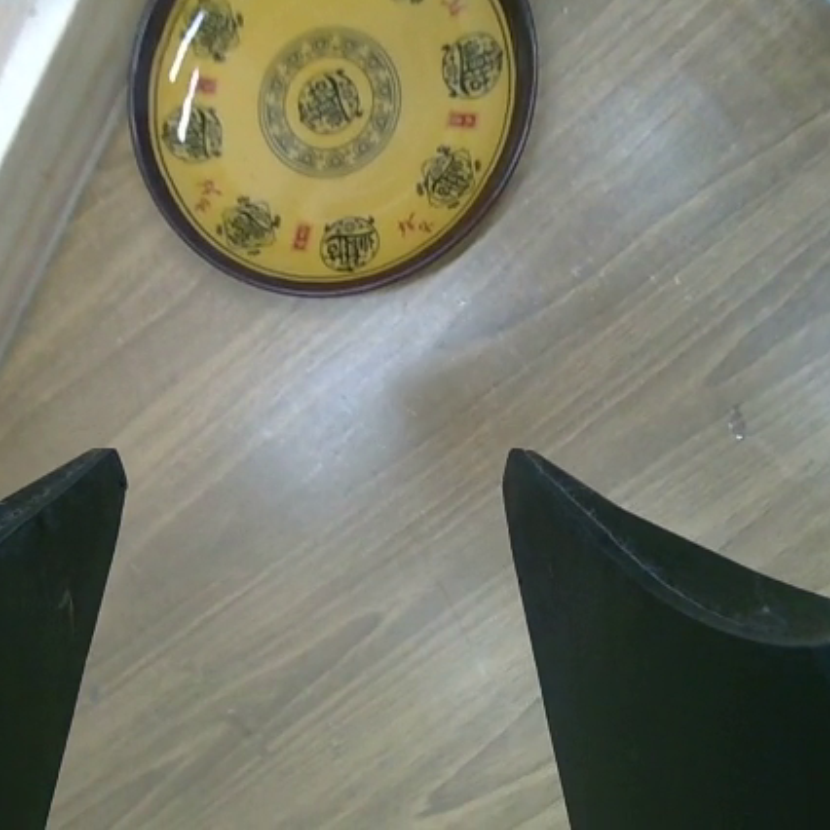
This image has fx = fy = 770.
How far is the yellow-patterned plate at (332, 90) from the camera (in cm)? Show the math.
Actual span ≈ 15.0 cm
Edges: (131, 94), (534, 94)
Span in the image = 534 - 131 = 403 px
Distance = focal length * actual span / span in the image = 770 * 15.0 / 403 = 28.7 cm
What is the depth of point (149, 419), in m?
0.313
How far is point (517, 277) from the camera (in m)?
0.277
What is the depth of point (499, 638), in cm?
28.6
